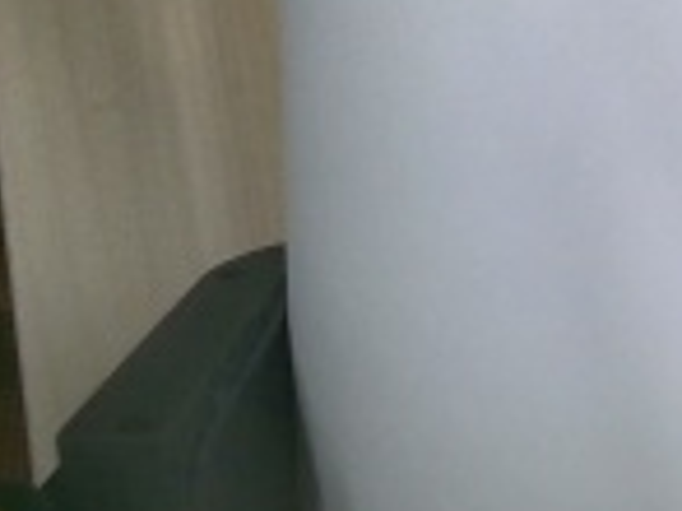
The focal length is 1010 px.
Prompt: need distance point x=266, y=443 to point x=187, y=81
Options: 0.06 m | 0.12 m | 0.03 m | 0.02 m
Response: 0.12 m

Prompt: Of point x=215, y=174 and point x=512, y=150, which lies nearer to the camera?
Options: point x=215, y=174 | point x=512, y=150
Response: point x=512, y=150

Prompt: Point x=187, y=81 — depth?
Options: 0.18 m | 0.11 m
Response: 0.18 m

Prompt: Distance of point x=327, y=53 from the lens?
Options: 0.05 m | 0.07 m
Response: 0.07 m

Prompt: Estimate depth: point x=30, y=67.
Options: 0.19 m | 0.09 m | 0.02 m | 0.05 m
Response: 0.19 m

